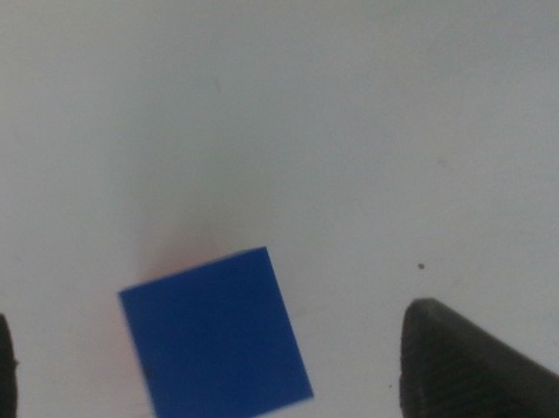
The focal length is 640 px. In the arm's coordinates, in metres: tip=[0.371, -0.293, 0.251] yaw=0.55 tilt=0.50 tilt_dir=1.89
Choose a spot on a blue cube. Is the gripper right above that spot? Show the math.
Blue cube: pixel (216, 342)
Spot straight below the gripper: (155, 306)
Offset right in the picture ≈ 0.018 m
Offset up in the picture ≈ -0.010 m
Picture right, in the arm's axes = (cos(yaw), sin(yaw)) = (cos(0.55), sin(0.55)) = (0.853, 0.523)
Picture up, in the arm's axes = (-sin(yaw), cos(yaw)) = (-0.523, 0.853)
Move = offset right × picture right + offset up × picture up = 0.018 × (0.853, 0.523) + (-0.010) × (-0.523, 0.853) = (0.021, 0.001) m
New position = tip + move = (0.371, -0.293) + (0.021, 0.001) = (0.392, -0.292) m
Length of the move = √(0.021² + 0.001²) = 0.021 m
Lined up (within 0.02 m)? 0.021 ≥ 0.02, so no
